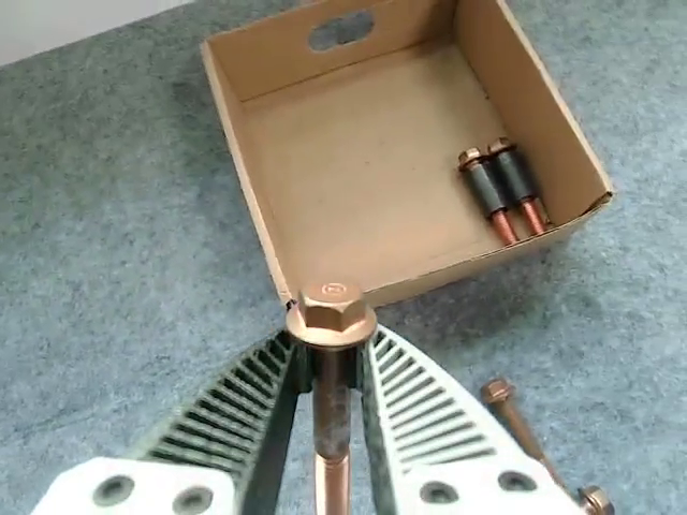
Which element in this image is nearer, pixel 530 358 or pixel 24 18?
pixel 530 358

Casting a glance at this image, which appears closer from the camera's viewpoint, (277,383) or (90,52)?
(277,383)

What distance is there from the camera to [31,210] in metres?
0.347

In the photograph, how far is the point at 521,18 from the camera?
0.352 meters

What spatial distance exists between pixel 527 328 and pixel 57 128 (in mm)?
364

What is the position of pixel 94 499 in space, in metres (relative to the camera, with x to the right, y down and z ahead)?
(-0.036, 0.035, 0.069)

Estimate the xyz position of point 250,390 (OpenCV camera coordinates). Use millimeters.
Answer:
(-19, 27, 99)

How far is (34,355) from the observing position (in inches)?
12.29

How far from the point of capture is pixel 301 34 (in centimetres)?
32.0

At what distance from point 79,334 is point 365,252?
0.629 feet

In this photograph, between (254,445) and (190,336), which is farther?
(190,336)

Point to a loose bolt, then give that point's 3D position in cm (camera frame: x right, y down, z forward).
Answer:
[594, 500], at (13.1, 12.7, 25.2)

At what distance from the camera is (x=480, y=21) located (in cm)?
30.7

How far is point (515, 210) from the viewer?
0.306 meters

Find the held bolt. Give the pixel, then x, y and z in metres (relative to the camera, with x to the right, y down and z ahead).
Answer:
[332,321], at (-0.002, 0.015, 0.110)

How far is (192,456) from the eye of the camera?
8.3cm

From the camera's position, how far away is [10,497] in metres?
0.286

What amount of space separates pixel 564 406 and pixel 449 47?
0.816 ft

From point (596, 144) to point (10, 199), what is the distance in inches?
16.12
